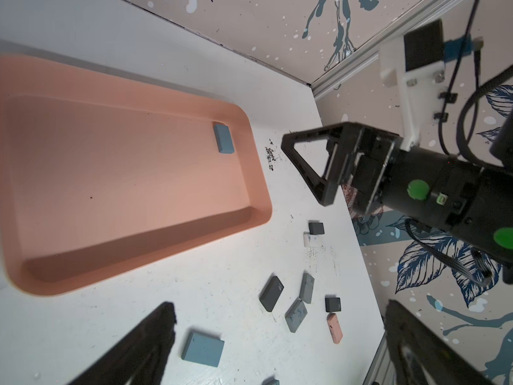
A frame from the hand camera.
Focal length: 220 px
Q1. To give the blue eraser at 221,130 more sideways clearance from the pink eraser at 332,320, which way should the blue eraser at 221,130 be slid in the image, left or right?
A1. left

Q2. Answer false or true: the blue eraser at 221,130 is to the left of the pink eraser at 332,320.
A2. true

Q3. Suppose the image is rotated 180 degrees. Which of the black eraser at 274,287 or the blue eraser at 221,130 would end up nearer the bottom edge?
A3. the blue eraser

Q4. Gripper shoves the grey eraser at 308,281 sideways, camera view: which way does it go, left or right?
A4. right

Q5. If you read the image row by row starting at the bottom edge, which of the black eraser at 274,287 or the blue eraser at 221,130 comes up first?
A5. the black eraser

